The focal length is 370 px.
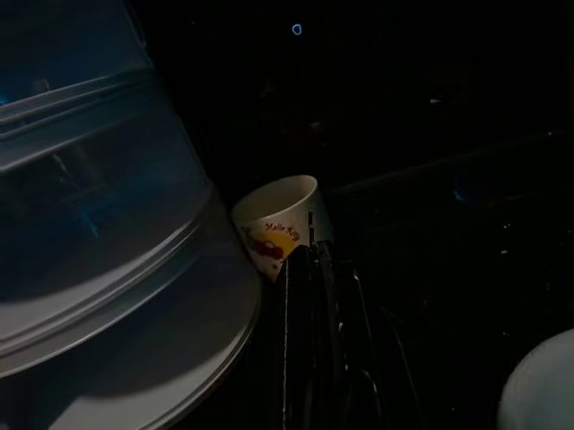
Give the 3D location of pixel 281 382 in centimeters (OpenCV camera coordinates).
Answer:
(-0.1, 2.9, 6.2)

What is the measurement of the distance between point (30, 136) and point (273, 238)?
0.623 ft

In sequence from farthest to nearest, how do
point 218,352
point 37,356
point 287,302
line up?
point 218,352, point 37,356, point 287,302

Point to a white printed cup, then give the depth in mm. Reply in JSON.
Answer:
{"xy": [277, 216], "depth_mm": 314}

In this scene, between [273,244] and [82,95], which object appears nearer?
[82,95]

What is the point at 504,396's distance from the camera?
0.511 ft

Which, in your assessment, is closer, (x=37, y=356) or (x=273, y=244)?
(x=37, y=356)

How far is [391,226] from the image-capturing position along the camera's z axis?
386 millimetres

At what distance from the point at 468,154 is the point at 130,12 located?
0.329 metres

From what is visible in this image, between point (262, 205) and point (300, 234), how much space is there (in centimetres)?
5.9

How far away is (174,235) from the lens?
23.3 centimetres

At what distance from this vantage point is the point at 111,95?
23.5 centimetres

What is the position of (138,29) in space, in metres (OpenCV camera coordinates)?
(-0.121, -0.148, 0.291)

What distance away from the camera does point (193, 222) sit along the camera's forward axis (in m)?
0.251

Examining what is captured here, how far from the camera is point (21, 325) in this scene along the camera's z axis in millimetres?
199

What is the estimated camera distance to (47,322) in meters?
0.201

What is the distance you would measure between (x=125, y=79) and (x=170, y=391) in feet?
0.753

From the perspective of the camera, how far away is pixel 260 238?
1.078 feet
